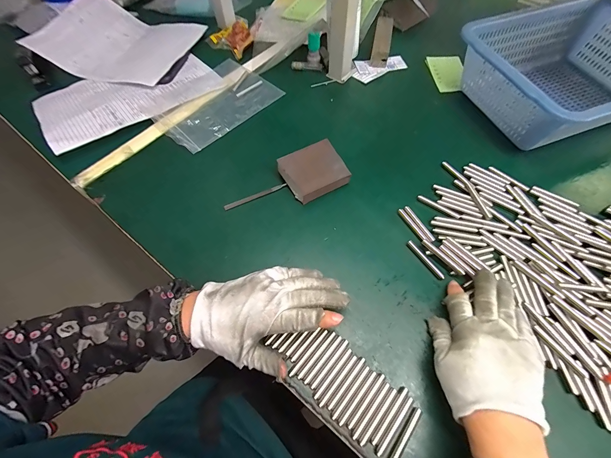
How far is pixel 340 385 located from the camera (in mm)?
283

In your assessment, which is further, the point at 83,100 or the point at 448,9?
the point at 448,9

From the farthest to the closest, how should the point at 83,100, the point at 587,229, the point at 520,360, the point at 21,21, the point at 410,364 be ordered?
the point at 21,21 > the point at 83,100 > the point at 587,229 > the point at 410,364 > the point at 520,360

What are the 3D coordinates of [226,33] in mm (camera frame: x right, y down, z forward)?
(-171, -424, 614)

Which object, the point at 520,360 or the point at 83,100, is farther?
the point at 83,100

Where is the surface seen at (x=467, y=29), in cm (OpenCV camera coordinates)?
(24.9, -30.6, 43.6)

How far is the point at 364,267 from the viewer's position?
13.87 inches

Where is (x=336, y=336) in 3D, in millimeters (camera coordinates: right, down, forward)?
(33, 116, 306)

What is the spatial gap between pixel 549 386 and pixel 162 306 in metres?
0.40

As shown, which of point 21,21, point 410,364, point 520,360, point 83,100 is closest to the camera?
point 520,360

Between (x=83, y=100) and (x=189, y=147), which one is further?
(x=83, y=100)

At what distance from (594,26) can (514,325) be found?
586mm

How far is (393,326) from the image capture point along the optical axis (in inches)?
12.39

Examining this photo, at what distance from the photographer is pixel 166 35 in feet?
2.03

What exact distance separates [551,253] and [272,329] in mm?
346

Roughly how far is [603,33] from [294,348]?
74.1 centimetres

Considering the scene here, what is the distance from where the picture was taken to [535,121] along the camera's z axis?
1.279 feet

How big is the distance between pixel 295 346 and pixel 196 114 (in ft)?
1.35

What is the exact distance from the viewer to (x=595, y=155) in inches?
19.25

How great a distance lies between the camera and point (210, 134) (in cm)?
45.9

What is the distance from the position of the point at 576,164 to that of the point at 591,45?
224 mm

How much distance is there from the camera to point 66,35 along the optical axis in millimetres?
587

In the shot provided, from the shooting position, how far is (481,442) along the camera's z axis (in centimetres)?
21.5
